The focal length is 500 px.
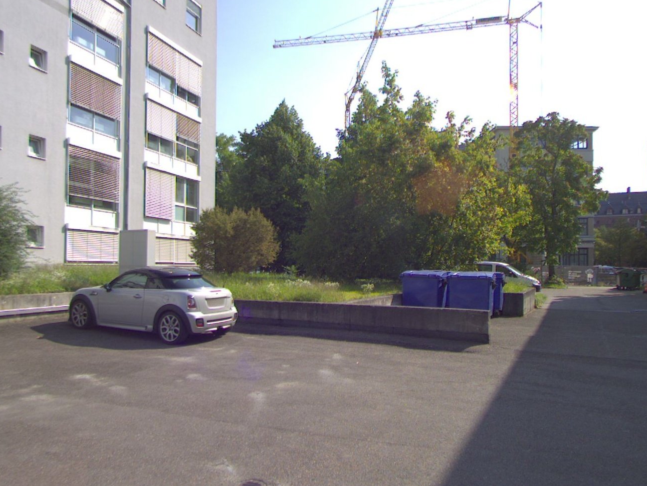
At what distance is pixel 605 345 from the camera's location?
9.46 meters

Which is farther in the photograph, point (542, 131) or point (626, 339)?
point (542, 131)

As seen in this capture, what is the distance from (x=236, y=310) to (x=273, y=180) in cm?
2663

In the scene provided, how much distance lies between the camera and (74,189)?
18.5 meters

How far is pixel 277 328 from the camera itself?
1035 cm

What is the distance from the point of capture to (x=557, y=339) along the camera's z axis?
10.1 metres

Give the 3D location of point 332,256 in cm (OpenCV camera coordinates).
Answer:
(33, 53, 1966)

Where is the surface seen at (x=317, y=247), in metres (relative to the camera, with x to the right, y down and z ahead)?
(-0.28, 0.18, 19.86)

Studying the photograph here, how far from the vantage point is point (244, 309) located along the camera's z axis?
11.4m

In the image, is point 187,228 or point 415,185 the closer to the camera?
point 415,185

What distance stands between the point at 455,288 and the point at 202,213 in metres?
12.6

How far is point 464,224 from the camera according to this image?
19.5 m

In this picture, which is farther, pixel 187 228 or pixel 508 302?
pixel 187 228

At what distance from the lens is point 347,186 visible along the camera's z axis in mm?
19530

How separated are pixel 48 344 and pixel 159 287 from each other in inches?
82.9

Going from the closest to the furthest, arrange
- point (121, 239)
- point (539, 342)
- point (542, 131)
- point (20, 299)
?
point (539, 342), point (20, 299), point (121, 239), point (542, 131)

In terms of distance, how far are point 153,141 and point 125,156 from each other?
347 cm

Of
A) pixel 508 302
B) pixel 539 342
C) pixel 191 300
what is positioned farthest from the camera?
pixel 508 302

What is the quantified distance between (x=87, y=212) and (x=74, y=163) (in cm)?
190

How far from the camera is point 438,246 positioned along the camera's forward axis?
21.1 meters

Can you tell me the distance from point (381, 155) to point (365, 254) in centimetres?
373

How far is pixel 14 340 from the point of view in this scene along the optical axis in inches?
334

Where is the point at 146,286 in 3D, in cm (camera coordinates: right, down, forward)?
(-344, 82, 945)
